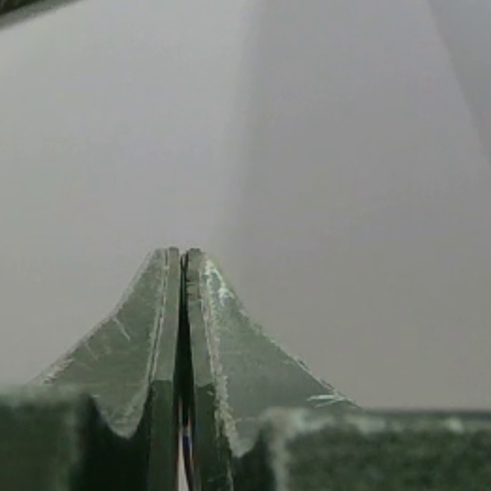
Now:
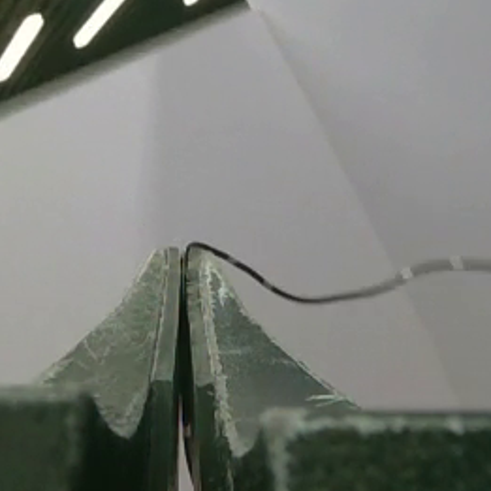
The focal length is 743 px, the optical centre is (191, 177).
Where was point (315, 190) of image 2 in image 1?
[424, 98]
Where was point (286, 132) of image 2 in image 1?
[400, 32]
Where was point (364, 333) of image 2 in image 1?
[460, 254]
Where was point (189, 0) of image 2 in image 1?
out of view
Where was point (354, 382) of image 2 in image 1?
[444, 304]
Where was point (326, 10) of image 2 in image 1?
out of view
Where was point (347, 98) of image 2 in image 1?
out of view
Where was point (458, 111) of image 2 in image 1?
out of view
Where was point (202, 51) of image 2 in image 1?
out of view
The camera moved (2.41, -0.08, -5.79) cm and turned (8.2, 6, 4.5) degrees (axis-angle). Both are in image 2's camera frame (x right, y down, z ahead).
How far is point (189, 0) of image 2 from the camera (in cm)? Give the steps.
In image 1: out of view, so can't triangulate
Depth ≈ 489.2 cm
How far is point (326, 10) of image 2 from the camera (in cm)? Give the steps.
In image 1: out of view, so can't triangulate
Depth ≈ 98.3 cm
